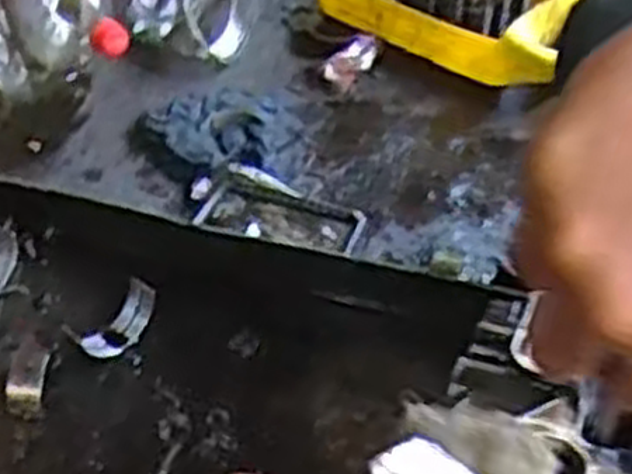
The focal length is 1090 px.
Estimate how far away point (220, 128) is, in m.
0.978
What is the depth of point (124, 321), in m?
0.827
